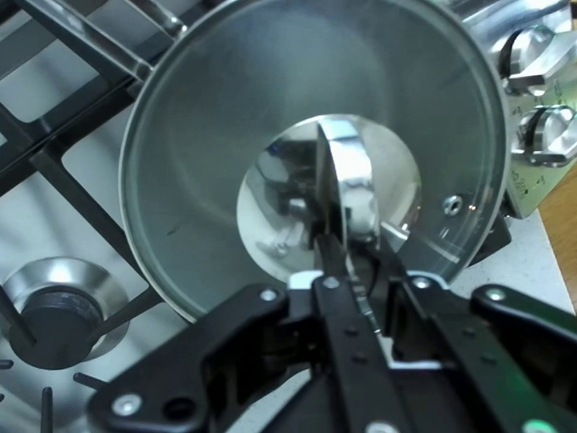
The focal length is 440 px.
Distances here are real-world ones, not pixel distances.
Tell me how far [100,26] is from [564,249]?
189.5 cm

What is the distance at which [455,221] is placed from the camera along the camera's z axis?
21.6cm

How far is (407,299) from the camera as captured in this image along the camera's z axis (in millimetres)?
123

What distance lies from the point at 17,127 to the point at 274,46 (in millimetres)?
176

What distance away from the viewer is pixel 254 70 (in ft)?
0.61

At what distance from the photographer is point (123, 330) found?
41.1 cm

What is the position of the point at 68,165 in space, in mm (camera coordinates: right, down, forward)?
(-168, -39, 330)

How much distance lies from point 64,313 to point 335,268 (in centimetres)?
30.3

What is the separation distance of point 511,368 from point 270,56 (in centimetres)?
14.5

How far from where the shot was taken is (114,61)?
25.2 cm

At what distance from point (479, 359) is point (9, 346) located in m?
0.43

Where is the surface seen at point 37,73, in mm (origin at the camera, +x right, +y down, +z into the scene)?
(-185, -106, 316)

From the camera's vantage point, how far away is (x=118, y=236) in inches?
11.82

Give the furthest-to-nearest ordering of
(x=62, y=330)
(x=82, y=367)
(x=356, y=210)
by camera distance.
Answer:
1. (x=82, y=367)
2. (x=62, y=330)
3. (x=356, y=210)

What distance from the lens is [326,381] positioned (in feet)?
0.29

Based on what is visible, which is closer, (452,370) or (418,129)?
(452,370)

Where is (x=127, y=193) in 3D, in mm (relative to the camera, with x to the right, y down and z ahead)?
(-71, -10, 190)

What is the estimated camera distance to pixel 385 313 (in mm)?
142

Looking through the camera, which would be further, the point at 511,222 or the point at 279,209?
the point at 511,222

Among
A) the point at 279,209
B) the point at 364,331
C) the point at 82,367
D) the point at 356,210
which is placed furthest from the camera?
the point at 82,367

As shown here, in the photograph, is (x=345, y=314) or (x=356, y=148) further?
(x=356, y=148)

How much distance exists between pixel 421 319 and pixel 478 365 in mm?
22

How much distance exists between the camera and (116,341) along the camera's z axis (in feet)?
1.36
